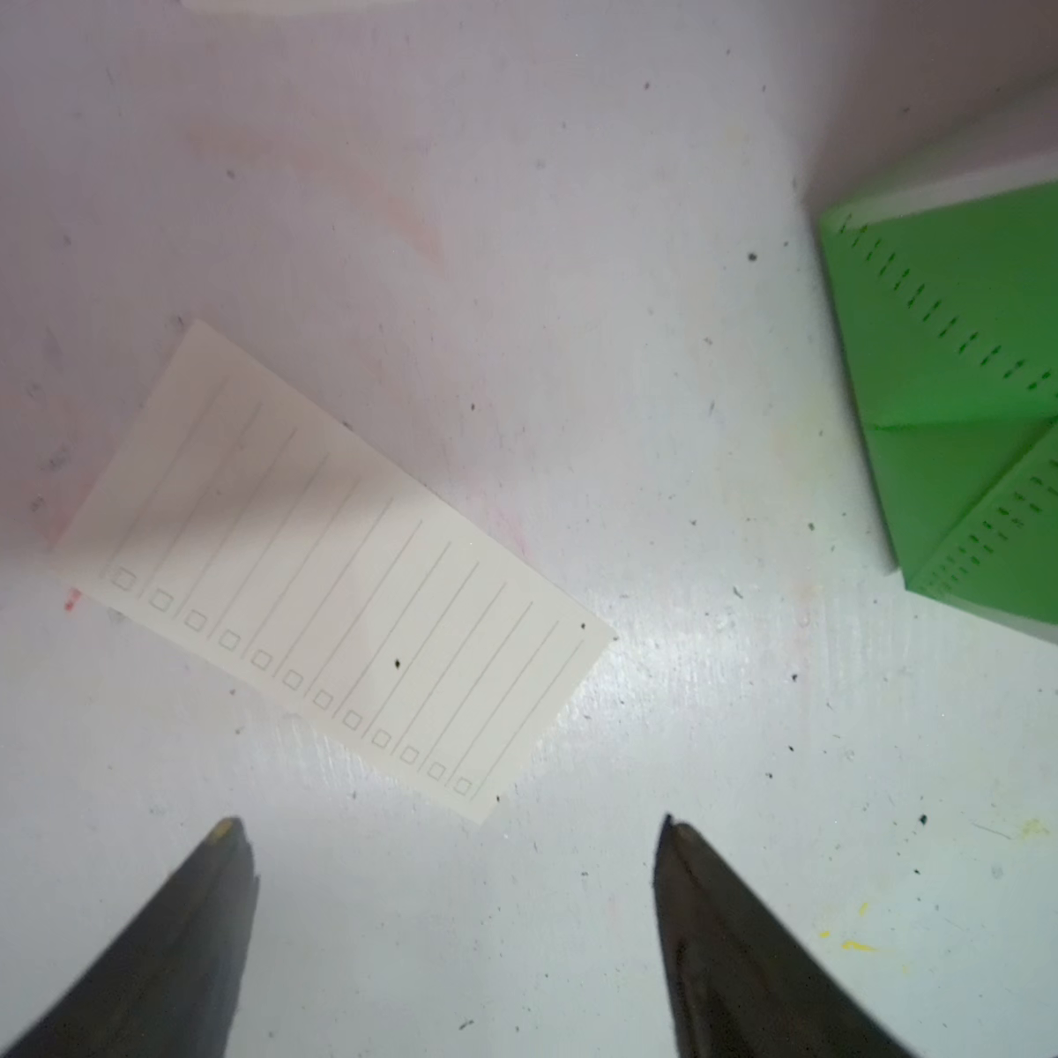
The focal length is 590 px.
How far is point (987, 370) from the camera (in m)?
0.133
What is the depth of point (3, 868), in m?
0.163
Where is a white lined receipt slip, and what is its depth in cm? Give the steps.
Location: (253, 534)
Endpoints: (123, 444), (538, 734)
Apparent span = sqrt((538 - 123)^2 + (734 - 444)^2) = 506 px
Physical span: about 13.7 cm
Distance = focal length * physical span / apparent span = 590 * 13.7 / 506 = 16.0 cm
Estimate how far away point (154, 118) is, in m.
0.133
